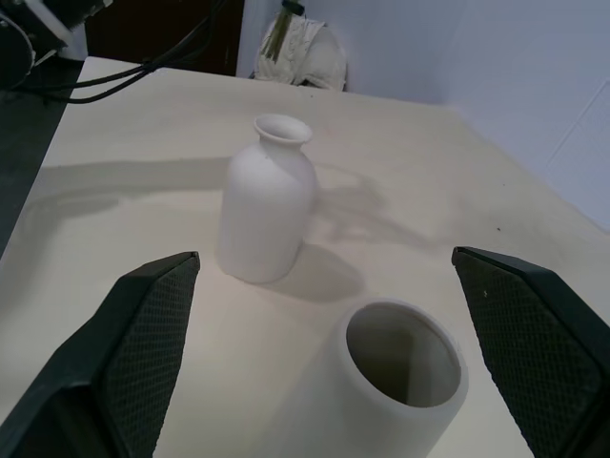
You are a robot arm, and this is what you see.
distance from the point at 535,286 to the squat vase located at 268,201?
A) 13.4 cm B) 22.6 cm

B) 22.6 cm

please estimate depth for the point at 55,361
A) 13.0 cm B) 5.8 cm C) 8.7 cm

B) 5.8 cm

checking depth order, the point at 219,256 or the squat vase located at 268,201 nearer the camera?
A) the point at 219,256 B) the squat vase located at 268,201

B) the squat vase located at 268,201

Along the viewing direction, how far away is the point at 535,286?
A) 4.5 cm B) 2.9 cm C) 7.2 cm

C) 7.2 cm

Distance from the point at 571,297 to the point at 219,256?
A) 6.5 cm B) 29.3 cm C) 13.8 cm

B) 29.3 cm

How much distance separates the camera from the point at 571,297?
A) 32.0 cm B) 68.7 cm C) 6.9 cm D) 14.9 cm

C) 6.9 cm

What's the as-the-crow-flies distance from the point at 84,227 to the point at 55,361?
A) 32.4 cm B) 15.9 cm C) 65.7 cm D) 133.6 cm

A) 32.4 cm

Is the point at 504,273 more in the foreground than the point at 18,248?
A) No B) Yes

B) Yes

